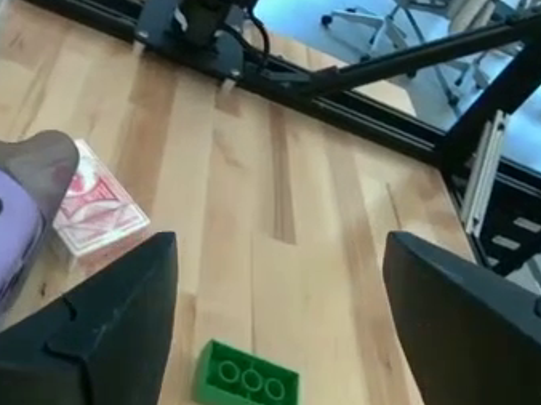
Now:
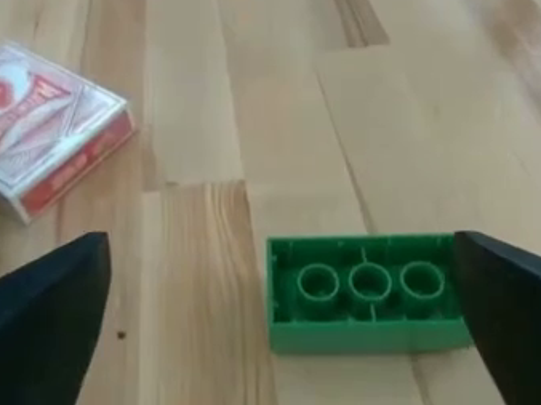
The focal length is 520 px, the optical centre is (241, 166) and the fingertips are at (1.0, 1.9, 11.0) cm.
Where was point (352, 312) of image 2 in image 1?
[238, 392]
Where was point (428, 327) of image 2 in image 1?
out of view
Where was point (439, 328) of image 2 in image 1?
out of view
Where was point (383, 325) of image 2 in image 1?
[253, 404]
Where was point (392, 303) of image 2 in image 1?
[258, 394]
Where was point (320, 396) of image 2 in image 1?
out of view
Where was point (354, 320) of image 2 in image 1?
[240, 397]
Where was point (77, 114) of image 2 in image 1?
[121, 217]
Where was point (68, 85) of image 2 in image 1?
[118, 194]
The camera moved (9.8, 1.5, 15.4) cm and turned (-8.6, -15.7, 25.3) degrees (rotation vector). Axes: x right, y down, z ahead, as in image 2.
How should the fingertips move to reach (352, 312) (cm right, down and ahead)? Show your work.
Match in image 1: (238, 392)
Lens distortion: small
Corrected for the turn = (238, 392) rotated by (8.6, 15.7, -25.3) degrees = (459, 265)
Shift in x = 459 - 352 = 107 px
Pixels from centre = 459 - 241 = 218 px
Depth = (focal length * move right - pixels from centre * move ahead) / shift = (520 * 9.8 - 218 * 15.4) / 107 = (5096 - 3357.2) / 107 = 1738.8 / 107 = 16.3 cm
Right of the camera = (x - centre x) * depth / focal length = (352 - 241) * 16.3 / 520 = 3.5 cm
Down from the camera = (y - centre y) * depth / focal length = (312 - 166) * 16.3 / 520 = 4.6 cm
Offset = (right, down, depth) - fingertips = (3.5, 4.6, 16.3) - (1.0, 1.9, 11.0) = (2.5, 2.7, 5.3) cm
Between the fingers? no
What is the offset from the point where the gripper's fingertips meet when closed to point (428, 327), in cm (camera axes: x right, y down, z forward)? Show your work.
Match in image 1: out of view, so can't triangulate
Depth by eye ≈ 15.2 cm
Right of the camera = (x - centre x) * depth / focal length = (428 - 241) * 15.2 / 520 = 5.5 cm
Down from the camera = (y - centre y) * depth / focal length = (327 - 166) * 15.2 / 520 = 4.7 cm
Offset = (right, down, depth) - fingertips = (5.5, 4.7, 15.2) - (1.0, 1.9, 11.0) = (4.5, 2.8, 4.2) cm
Between the fingers? no
